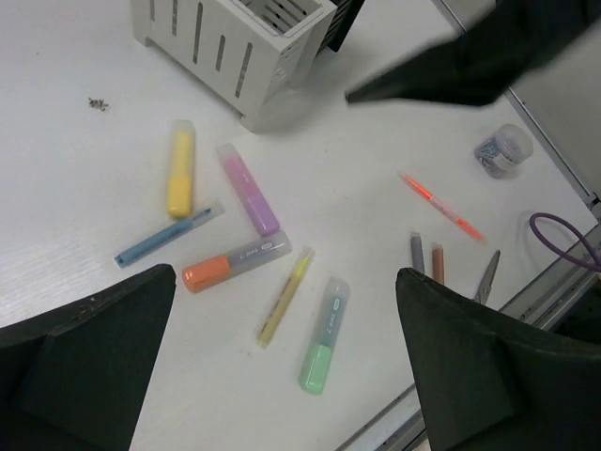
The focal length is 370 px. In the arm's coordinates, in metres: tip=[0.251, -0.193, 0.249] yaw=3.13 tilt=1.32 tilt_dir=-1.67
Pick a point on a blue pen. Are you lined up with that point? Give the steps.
Blue pen: pixel (141, 249)
Going straight down, the gripper lands at: (213, 342)
Offset right in the image ≈ -0.078 m
Offset up in the image ≈ 0.082 m
Image right, in the arm's axes = (cos(yaw), sin(yaw)) = (cos(3.13), sin(3.13)) = (-1.000, 0.012)
Image up, in the arm's axes = (-sin(yaw), cos(yaw)) = (-0.012, -1.000)
Move = offset right × image right + offset up × image up = -0.078 × (-1.000, 0.012) + 0.082 × (-0.012, -1.000) = (0.077, -0.083) m
New position = tip + move = (0.251, -0.193) + (0.077, -0.083) = (0.328, -0.276) m
Distance to move = √(0.077² + (-0.083)²) = 0.113 m
Lined up (within 0.02 m)? 0.113 ≥ 0.02, so no
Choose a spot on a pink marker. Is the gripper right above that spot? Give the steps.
Pink marker: pixel (254, 201)
Going straight down, the gripper lands at: (213, 342)
Offset right in the image ≈ 0.027 m
Offset up in the image ≈ 0.148 m
Image right, in the arm's axes = (cos(yaw), sin(yaw)) = (cos(3.13), sin(3.13)) = (-1.000, 0.012)
Image up, in the arm's axes = (-sin(yaw), cos(yaw)) = (-0.012, -1.000)
Move = offset right × image right + offset up × image up = 0.027 × (-1.000, 0.012) + 0.148 × (-0.012, -1.000) = (-0.029, -0.148) m
New position = tip + move = (0.251, -0.193) + (-0.029, -0.148) = (0.222, -0.341) m
Distance to move = √((-0.029)² + (-0.148)²) = 0.151 m
Lined up (within 0.02 m)? 0.151 ≥ 0.02, so no
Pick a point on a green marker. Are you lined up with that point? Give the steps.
Green marker: pixel (317, 359)
Going straight down, the gripper lands at: (213, 342)
Offset right in the image ≈ 0.101 m
Offset up in the image ≈ -0.013 m
Image right, in the arm's axes = (cos(yaw), sin(yaw)) = (cos(3.13), sin(3.13)) = (-1.000, 0.012)
Image up, in the arm's axes = (-sin(yaw), cos(yaw)) = (-0.012, -1.000)
Move = offset right × image right + offset up × image up = 0.101 × (-1.000, 0.012) + (-0.013) × (-0.012, -1.000) = (-0.101, 0.014) m
New position = tip + move = (0.251, -0.193) + (-0.101, 0.014) = (0.150, -0.179) m
Distance to move = √((-0.101)² + 0.014²) = 0.102 m
Lined up (within 0.02 m)? 0.102 ≥ 0.02, so no
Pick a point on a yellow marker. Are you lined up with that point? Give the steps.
Yellow marker: pixel (301, 265)
Going straight down, the gripper lands at: (213, 342)
Offset right in the image ≈ 0.085 m
Offset up in the image ≈ 0.084 m
Image right, in the arm's axes = (cos(yaw), sin(yaw)) = (cos(3.13), sin(3.13)) = (-1.000, 0.012)
Image up, in the arm's axes = (-sin(yaw), cos(yaw)) = (-0.012, -1.000)
Move = offset right × image right + offset up × image up = 0.085 × (-1.000, 0.012) + 0.084 × (-0.012, -1.000) = (-0.086, -0.083) m
New position = tip + move = (0.251, -0.193) + (-0.086, -0.083) = (0.165, -0.276) m
Distance to move = √((-0.086)² + (-0.083)²) = 0.120 m
Lined up (within 0.02 m)? 0.120 ≥ 0.02, so no
